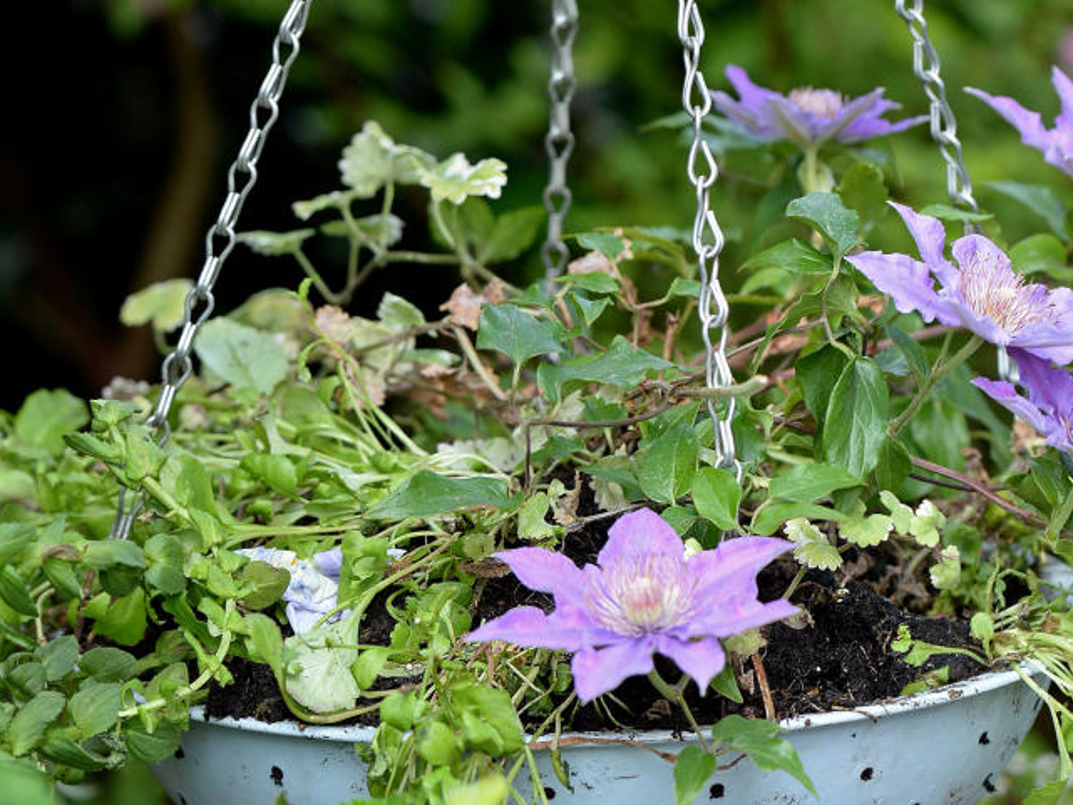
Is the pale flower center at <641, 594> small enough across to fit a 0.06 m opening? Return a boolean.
true
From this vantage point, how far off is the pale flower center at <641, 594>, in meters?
0.717
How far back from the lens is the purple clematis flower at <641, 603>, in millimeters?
716
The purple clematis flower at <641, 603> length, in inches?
3.7
